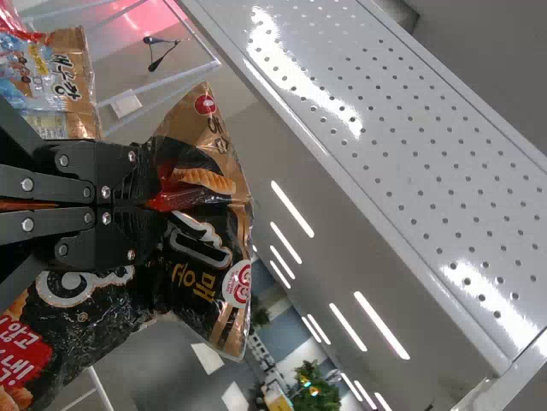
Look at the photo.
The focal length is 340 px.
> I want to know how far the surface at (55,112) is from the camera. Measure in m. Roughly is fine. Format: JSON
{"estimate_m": 0.29}
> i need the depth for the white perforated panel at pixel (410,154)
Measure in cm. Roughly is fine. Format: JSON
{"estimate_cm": 32}
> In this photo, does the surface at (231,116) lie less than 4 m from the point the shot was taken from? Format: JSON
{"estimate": true}
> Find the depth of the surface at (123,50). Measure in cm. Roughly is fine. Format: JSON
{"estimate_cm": 168}
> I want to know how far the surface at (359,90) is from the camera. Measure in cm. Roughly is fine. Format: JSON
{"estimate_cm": 35}
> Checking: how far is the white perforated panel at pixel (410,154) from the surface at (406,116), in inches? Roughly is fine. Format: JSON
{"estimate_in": 2}
